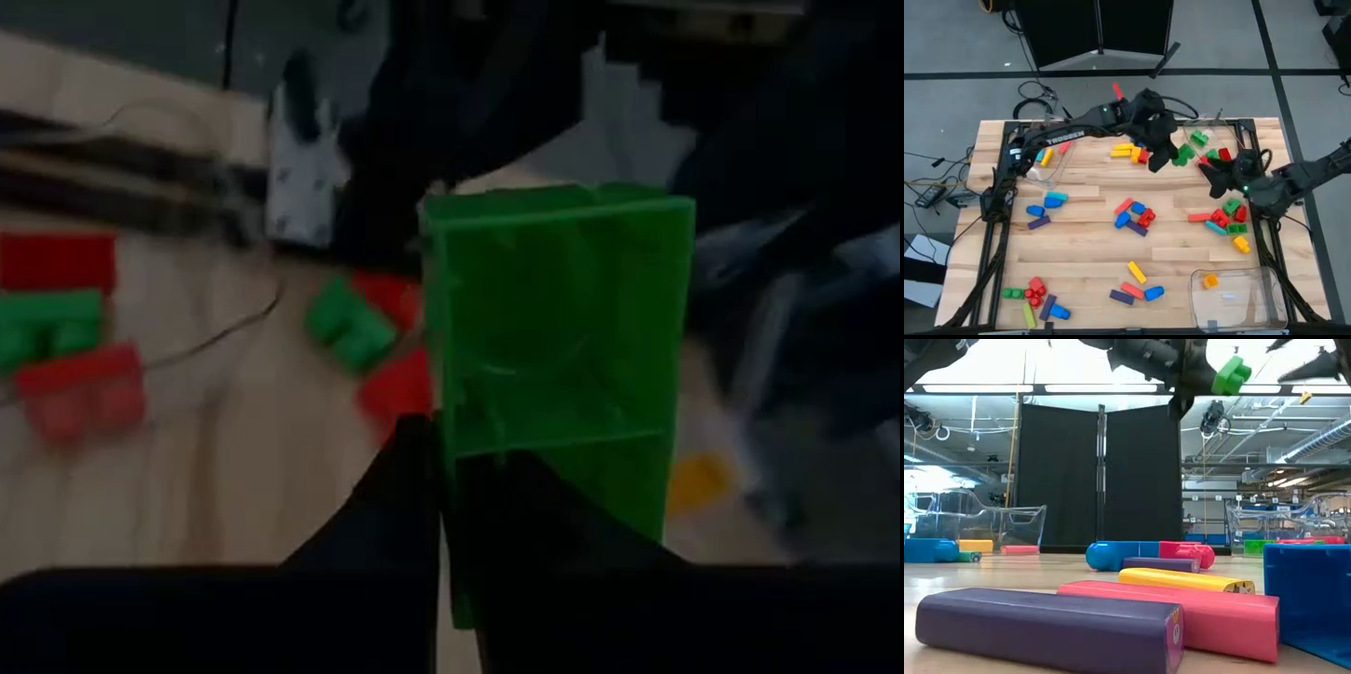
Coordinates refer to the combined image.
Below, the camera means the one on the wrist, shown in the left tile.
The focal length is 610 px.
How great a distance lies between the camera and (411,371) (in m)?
0.410

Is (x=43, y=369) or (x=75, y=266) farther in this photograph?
(x=75, y=266)

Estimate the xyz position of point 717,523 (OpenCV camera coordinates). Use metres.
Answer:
(0.208, 0.146, 0.491)

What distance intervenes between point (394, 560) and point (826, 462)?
651 millimetres

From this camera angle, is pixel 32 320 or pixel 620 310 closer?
pixel 620 310

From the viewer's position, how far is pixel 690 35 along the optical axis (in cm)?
18.7

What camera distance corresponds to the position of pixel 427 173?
40.6 centimetres

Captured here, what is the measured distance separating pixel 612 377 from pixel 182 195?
0.419 m

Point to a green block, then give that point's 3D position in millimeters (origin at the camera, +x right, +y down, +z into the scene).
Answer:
(557, 356), at (18, 3, 107)

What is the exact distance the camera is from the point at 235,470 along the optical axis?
1.157ft

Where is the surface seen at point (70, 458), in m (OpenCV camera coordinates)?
(-0.210, 0.067, 0.316)

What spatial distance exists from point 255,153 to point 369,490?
0.480 metres

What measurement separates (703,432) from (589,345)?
0.488 m

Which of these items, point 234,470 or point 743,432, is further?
point 743,432

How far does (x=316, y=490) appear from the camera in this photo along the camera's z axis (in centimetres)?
36.8

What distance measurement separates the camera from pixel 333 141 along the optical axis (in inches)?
20.21

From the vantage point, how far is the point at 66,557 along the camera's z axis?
0.952 ft

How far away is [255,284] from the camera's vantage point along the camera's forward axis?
433 mm
